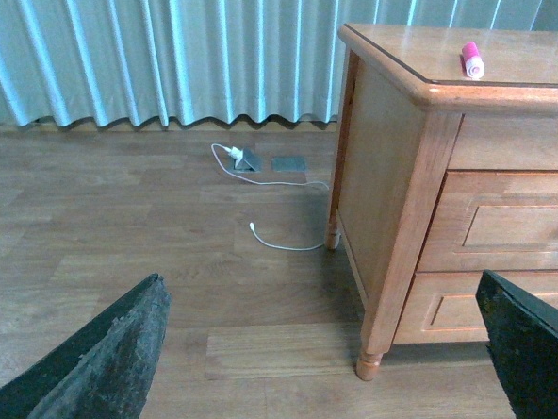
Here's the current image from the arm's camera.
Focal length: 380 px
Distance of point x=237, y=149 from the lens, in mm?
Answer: 1368
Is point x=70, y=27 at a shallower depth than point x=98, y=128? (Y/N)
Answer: Y
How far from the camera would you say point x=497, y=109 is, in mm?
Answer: 355
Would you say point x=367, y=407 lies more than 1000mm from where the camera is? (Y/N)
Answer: N
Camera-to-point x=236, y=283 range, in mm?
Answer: 853
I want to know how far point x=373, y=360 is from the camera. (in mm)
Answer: 611
